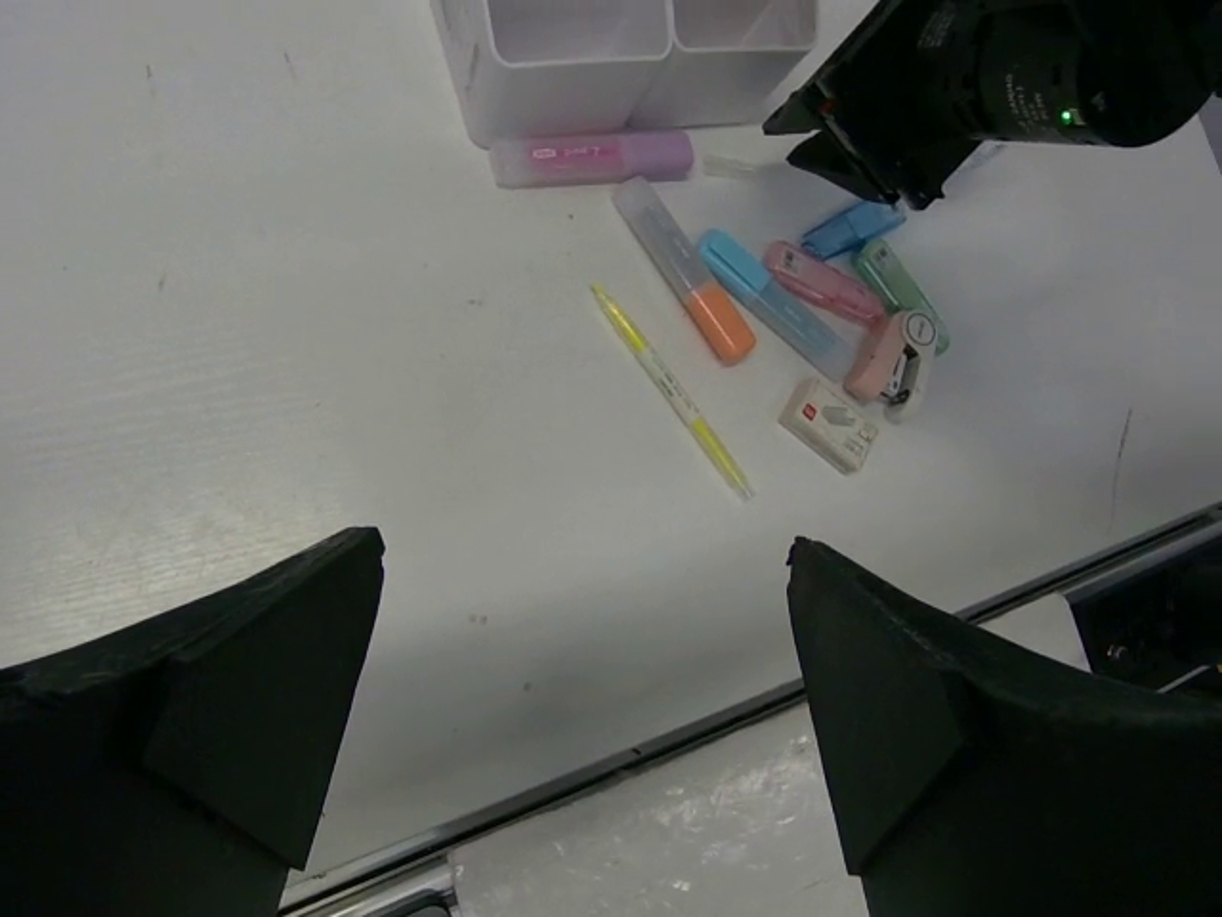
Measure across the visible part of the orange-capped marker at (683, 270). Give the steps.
True span: about 11.8 cm
Opposite edges: (624, 184), (744, 357)
Span in pixels = sqrt((744 - 624)^2 + (357 - 184)^2) = 211 px
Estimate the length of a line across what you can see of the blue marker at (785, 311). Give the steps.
True span: about 11.9 cm
Opposite edges: (700, 237), (849, 368)
Span in pixels = sqrt((849 - 700)^2 + (368 - 237)^2) = 198 px
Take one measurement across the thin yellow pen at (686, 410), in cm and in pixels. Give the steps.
True span: about 14.3 cm
Opposite edges: (595, 285), (748, 495)
Span in pixels = sqrt((748 - 595)^2 + (495 - 285)^2) = 260 px
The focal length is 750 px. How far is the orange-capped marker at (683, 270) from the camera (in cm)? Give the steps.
Distance = focal length * true span / span in pixels = 750 * 11.8 / 211 = 41.9 cm
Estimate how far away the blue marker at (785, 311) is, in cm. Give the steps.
Distance = focal length * true span / span in pixels = 750 * 11.9 / 198 = 45.1 cm
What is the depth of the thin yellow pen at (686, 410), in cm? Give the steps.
Distance = focal length * true span / span in pixels = 750 * 14.3 / 260 = 41.2 cm
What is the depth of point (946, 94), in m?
0.287
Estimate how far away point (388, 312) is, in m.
0.371
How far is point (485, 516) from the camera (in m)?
0.369
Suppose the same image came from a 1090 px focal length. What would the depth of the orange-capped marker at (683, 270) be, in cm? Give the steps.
Distance = focal length * true span / span in pixels = 1090 * 11.8 / 211 = 61.0 cm
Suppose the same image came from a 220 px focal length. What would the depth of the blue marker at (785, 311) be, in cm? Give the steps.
Distance = focal length * true span / span in pixels = 220 * 11.9 / 198 = 13.2 cm
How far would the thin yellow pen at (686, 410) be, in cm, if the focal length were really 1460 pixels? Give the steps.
Distance = focal length * true span / span in pixels = 1460 * 14.3 / 260 = 80.3 cm
